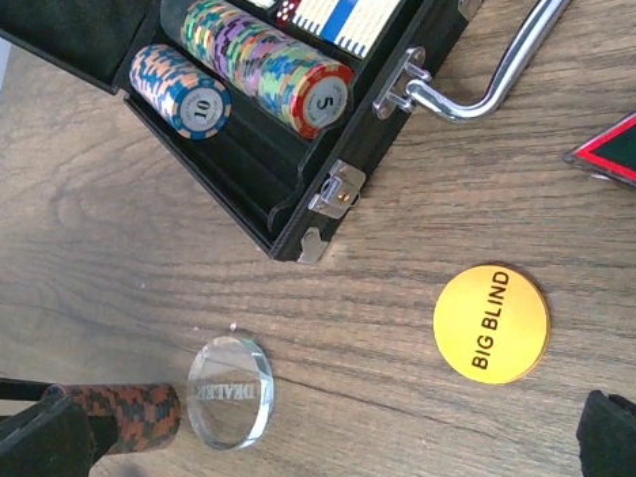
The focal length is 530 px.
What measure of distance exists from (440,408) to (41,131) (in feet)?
1.63

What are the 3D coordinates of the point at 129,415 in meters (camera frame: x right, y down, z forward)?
(-0.106, 0.100, 0.300)

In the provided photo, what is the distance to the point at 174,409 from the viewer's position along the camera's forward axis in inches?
12.74

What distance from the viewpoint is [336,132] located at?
0.24m

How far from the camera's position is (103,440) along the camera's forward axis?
0.28 metres

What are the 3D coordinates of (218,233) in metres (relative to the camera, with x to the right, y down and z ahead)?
(-0.063, -0.003, 0.336)

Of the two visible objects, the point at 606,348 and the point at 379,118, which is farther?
the point at 379,118

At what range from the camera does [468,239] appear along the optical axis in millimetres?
230

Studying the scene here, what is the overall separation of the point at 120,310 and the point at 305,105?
8.86 inches

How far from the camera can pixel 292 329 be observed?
28.2 centimetres

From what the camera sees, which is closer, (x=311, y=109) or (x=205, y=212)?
(x=311, y=109)

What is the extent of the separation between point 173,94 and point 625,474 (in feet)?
0.98

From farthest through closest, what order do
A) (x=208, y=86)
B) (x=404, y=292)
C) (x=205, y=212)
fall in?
(x=205, y=212) > (x=208, y=86) > (x=404, y=292)

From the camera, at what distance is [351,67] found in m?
0.26

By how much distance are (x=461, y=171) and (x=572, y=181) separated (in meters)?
0.05

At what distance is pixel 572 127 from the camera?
0.690 ft

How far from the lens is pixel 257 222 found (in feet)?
0.89

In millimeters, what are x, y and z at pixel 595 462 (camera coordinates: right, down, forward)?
(46, 37, 86)

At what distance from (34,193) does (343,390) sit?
41.3 cm

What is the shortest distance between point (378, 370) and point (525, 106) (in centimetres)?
13.4

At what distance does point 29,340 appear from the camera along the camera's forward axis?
46.9cm

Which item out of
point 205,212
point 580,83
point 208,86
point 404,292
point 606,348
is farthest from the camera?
point 205,212

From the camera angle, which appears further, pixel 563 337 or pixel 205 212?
pixel 205 212
